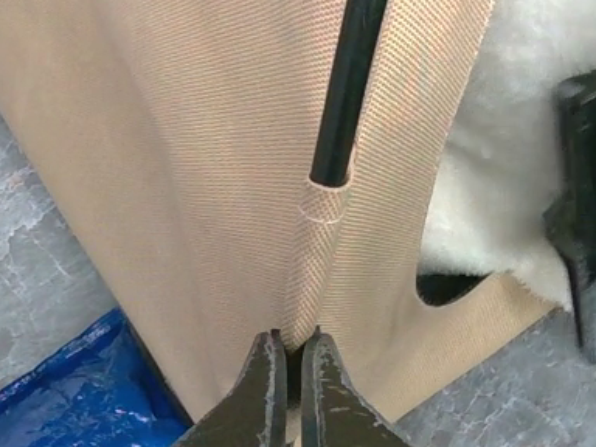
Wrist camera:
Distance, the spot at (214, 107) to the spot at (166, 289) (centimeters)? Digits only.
8.7
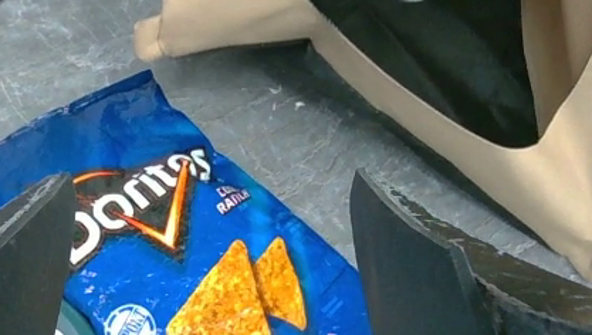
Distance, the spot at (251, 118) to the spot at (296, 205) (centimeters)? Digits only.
8.6
